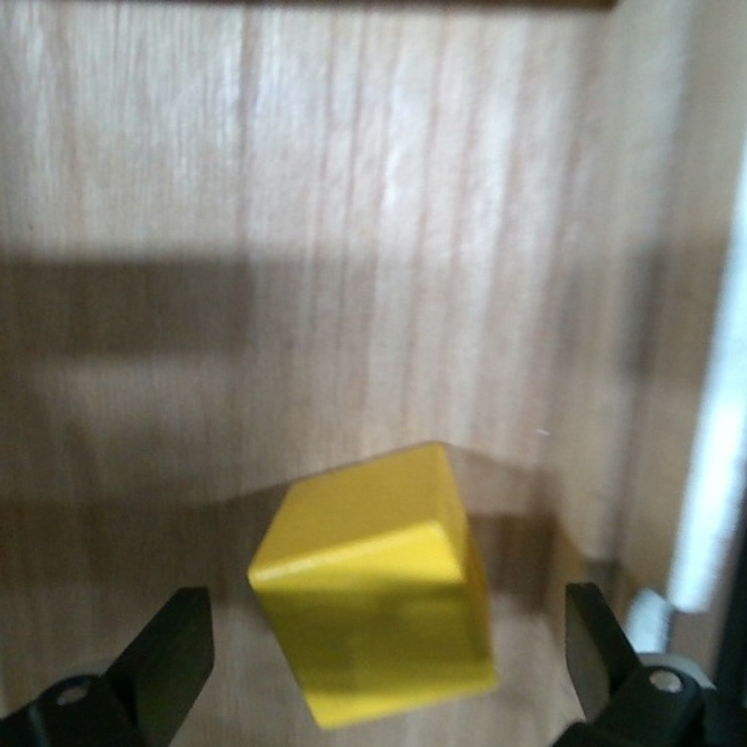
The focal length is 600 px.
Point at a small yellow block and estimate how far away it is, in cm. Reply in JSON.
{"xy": [368, 582], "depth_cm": 14.1}
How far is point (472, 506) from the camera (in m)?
0.192
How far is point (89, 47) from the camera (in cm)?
15.5
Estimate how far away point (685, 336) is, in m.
0.118
